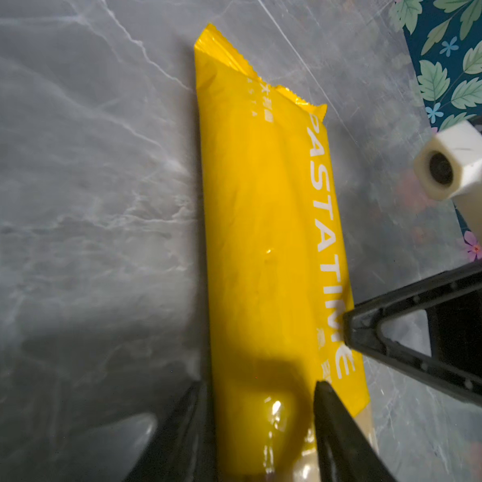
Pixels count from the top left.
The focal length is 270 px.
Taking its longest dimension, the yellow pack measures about 14.3 centimetres.
